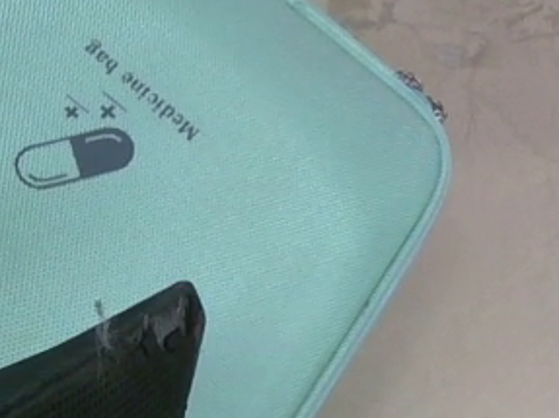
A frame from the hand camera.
- The spot at pixel (x=57, y=160) is how far from the camera?
- I'd estimate 325 mm.
- I'm trying to figure out if the spot at pixel (x=289, y=199) or the spot at pixel (x=540, y=243) is closer to the camera. Which?
- Looks like the spot at pixel (x=289, y=199).
- I want to know how far the spot at pixel (x=106, y=220) is from the camera.
- Around 325 mm.
